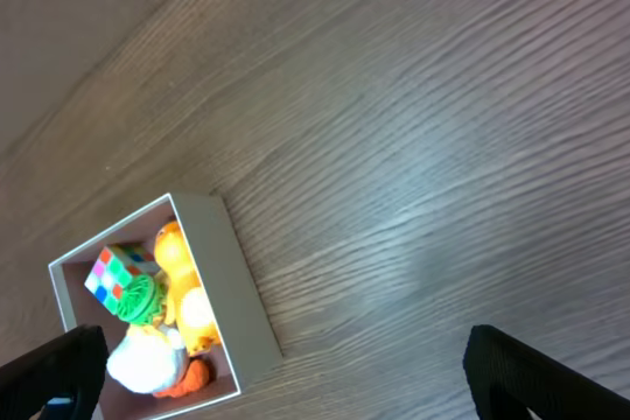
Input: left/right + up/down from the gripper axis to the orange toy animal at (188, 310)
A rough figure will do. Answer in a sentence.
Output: Move 9 cm to the left and 17 cm down.
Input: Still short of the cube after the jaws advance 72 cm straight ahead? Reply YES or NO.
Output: NO
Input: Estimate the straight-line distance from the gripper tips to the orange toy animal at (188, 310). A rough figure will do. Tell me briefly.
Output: 30 cm in a straight line.
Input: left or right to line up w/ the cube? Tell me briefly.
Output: My answer: left.
